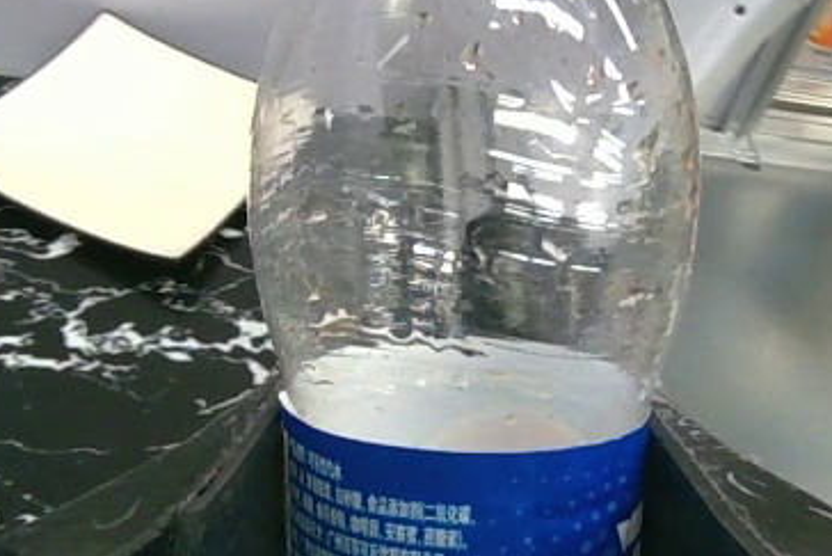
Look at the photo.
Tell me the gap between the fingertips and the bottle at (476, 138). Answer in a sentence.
Right now, the bottle at (476, 138) is 6.6 cm from the gripper tips.
